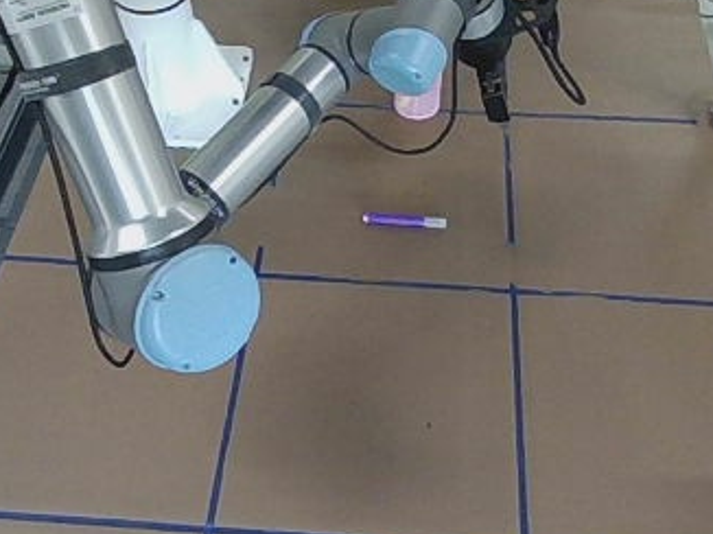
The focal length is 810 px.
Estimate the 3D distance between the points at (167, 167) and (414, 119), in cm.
84.5
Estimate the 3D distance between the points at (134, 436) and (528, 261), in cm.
64.6
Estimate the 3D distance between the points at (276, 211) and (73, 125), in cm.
69.3
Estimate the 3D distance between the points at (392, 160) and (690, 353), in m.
0.576
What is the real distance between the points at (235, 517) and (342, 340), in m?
0.300
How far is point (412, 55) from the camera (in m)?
0.843
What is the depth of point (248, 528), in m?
1.026
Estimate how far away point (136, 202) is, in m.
0.674
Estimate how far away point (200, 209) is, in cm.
70.6
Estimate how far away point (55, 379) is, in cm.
115.0
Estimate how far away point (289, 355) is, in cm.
117.1
